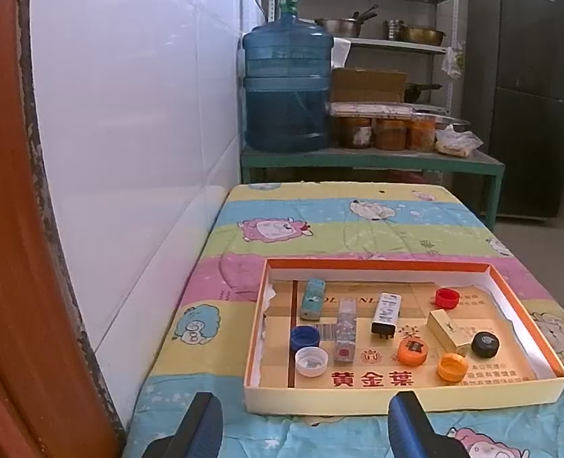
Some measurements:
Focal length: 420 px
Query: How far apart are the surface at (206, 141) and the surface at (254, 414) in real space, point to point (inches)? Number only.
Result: 20.1
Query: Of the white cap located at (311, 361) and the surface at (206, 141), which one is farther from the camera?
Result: surface at (206, 141)
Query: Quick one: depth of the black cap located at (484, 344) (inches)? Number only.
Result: 14.9
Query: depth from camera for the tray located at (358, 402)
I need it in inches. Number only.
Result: 12.2
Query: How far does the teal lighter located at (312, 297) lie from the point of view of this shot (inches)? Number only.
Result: 18.3
